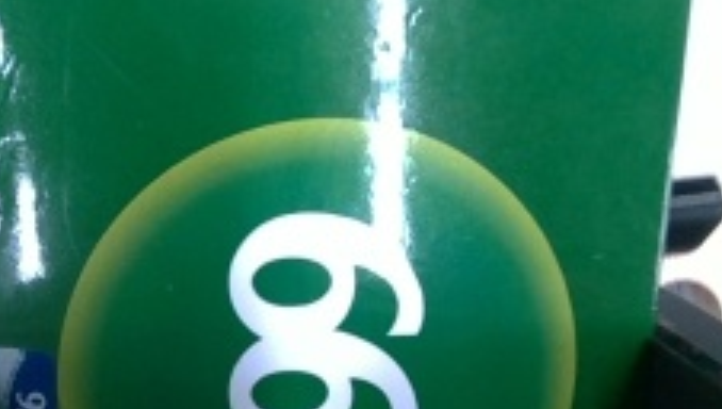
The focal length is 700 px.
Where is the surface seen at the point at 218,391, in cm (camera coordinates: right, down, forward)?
(-1.5, 1.9, 7.0)

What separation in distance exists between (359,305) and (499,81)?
0.085 ft

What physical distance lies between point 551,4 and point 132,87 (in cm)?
4.1

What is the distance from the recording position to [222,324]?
69 millimetres

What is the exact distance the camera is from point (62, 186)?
0.065m

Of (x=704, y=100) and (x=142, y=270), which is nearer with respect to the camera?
(x=142, y=270)

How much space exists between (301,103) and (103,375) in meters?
0.034

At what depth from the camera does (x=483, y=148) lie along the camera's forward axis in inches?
2.88

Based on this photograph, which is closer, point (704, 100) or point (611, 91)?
point (611, 91)

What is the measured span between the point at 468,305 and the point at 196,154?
1.25 inches

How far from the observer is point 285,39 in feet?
0.222

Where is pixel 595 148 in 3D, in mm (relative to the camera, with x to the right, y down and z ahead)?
(23, -5, 76)

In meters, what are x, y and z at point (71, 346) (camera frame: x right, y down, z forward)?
(-0.030, 0.014, 0.067)

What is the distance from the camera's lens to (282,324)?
70 millimetres

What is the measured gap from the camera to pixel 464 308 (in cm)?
7.4

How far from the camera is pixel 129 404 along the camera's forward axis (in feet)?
0.223

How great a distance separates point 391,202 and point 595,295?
25mm

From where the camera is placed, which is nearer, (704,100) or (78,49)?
(78,49)

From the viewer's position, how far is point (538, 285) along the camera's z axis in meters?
0.076

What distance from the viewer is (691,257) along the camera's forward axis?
0.367m
